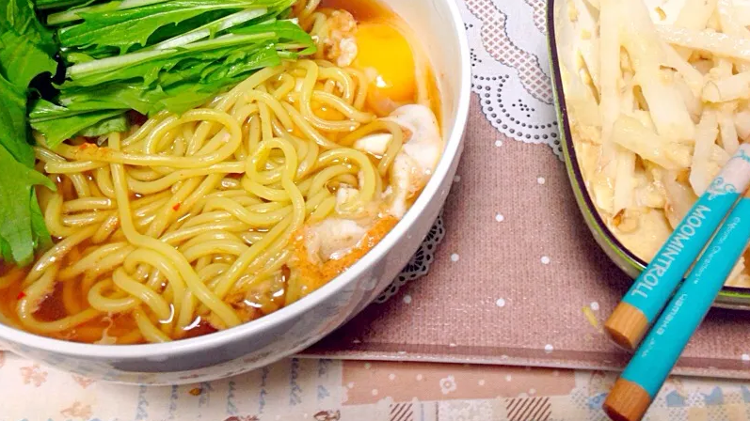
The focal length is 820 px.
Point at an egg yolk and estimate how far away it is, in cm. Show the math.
Location: (386, 64)
Endpoints: (371, 22), (400, 103)
Span in the image = √((400 − 371)² + (103 − 22)²) = 86 px
Real span ≈ 3.8 cm
Depth = focal length × real span / span in the image = 820 × 3.8 / 86 = 36.2 cm
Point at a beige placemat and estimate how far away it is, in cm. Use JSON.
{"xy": [524, 195], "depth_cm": 34.9}
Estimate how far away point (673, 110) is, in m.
0.34
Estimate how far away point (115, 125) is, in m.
0.33
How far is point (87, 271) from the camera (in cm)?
30.7
